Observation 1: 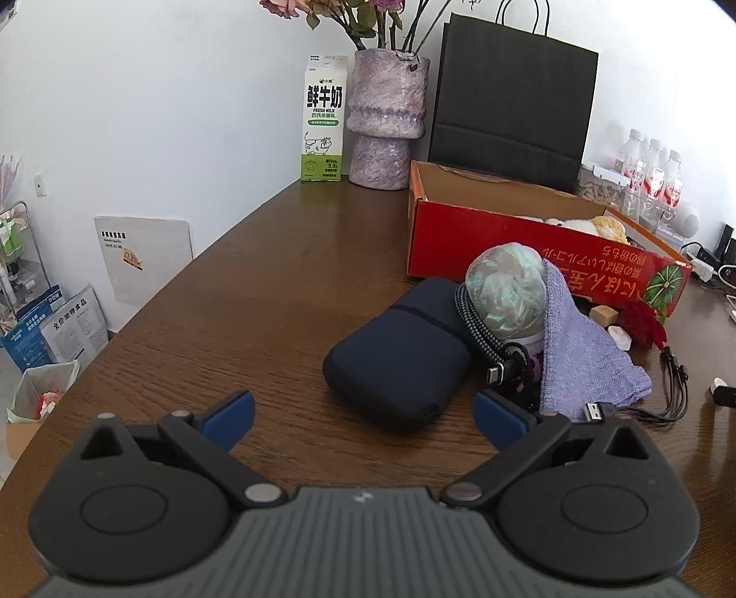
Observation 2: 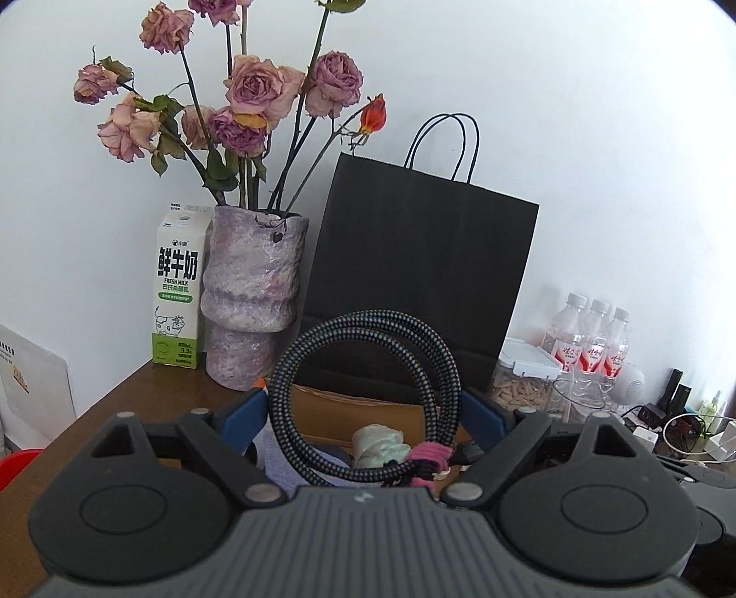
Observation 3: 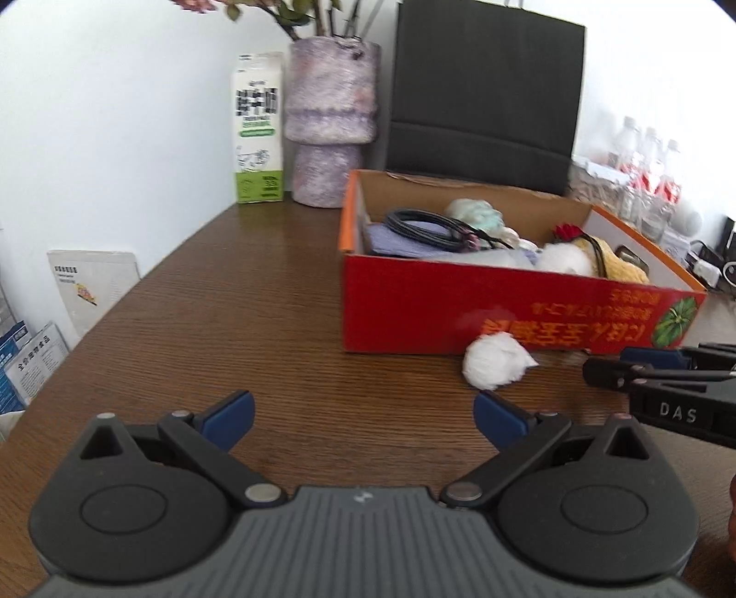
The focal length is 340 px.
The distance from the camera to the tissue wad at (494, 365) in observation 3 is 19.0 cm.
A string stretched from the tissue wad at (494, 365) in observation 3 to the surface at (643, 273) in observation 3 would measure 20.6 cm.
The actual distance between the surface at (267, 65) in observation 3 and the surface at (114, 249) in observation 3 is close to 59.5 cm.
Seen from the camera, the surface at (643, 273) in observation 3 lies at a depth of 24.4 cm.
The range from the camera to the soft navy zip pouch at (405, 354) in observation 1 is 19.1 cm.
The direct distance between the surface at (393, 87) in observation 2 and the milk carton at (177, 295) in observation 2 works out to 43.3 cm.
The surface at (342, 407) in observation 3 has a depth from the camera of 18.6 cm.
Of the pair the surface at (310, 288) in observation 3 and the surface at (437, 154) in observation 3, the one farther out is the surface at (437, 154) in observation 3.
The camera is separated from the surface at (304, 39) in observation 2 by 41.1 cm.
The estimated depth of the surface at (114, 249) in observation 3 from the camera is 67.1 cm.
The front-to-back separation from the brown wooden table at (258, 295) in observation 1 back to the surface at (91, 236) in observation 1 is 59.3 cm.
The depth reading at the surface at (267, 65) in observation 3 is 37.7 cm.
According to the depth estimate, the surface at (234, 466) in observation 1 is 6.7 cm from the camera.
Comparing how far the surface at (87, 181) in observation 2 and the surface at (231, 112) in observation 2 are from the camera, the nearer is the surface at (231, 112) in observation 2.
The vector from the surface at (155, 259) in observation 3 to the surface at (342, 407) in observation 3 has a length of 69.5 cm.
